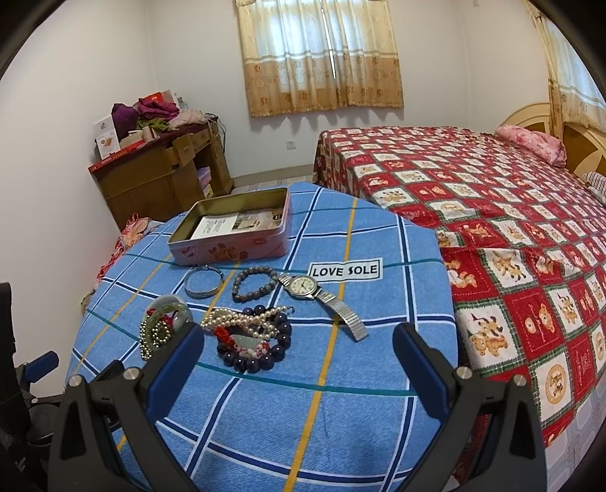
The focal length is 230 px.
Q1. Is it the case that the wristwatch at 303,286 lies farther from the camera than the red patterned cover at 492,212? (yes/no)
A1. No

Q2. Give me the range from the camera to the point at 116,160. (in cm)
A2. 96.8

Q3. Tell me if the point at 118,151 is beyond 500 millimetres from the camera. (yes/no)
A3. Yes

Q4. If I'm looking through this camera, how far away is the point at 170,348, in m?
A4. 0.078

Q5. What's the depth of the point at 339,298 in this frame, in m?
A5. 0.262

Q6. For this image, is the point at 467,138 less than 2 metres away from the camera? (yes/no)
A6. Yes

